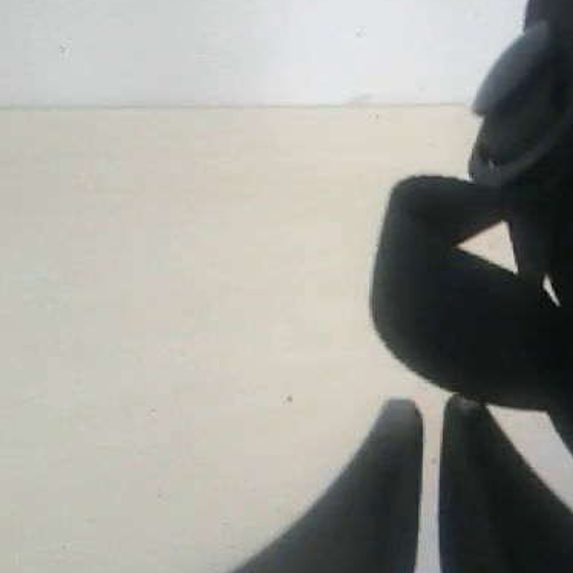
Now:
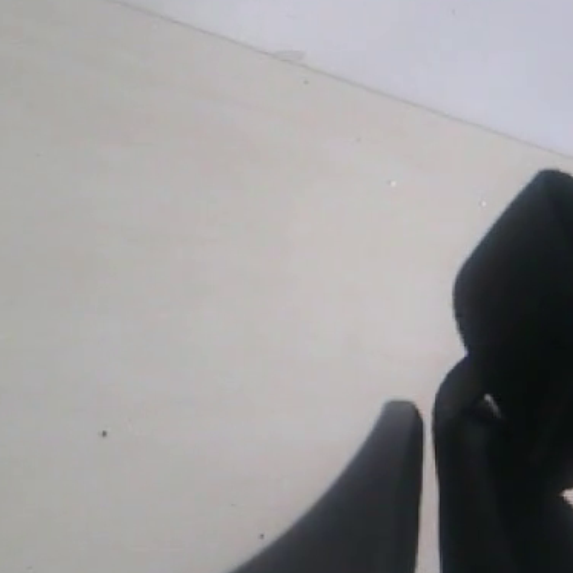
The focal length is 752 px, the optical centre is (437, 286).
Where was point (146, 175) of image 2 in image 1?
[263, 232]
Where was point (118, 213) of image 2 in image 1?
[250, 264]
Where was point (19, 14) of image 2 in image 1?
[145, 153]
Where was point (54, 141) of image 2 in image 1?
[192, 228]
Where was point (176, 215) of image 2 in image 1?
[292, 253]
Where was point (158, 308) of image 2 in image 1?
[296, 320]
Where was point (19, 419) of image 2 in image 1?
[218, 414]
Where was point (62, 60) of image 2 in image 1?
[183, 174]
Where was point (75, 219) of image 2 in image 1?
[221, 275]
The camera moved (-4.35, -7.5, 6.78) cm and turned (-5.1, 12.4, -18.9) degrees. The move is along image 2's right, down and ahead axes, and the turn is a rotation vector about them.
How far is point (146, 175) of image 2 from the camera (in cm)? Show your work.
Match in image 1: (263, 232)
Lens distortion: small
Corrected for the turn = (263, 232) rotated by (5.1, -12.4, 18.9) degrees = (121, 72)
Shift in y = 72 - 175 = -103 px
Pixels from centre = 72 - 286 = -214 px
Depth = (focal length * move down - pixels from centre * move ahead) / shift = (752 * (-7.5) - (-214) * 6.78) / (-103) = (-5640 - (-1450.92)) / (-103) = -4189.08 / (-103) = 40.7 cm
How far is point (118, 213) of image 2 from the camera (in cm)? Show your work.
Match in image 1: (250, 264)
Lens distortion: small
Corrected for the turn = (250, 264) rotated by (5.1, -12.4, 18.9) degrees = (95, 100)
Shift in y = 100 - 213 = -113 px
Pixels from centre = 100 - 286 = -186 px
Depth = (focal length * move down - pixels from centre * move ahead) / shift = (752 * (-7.5) - (-186) * 6.78) / (-113) = (-5640 - (-1261.08)) / (-113) = -4378.92 / (-113) = 38.8 cm
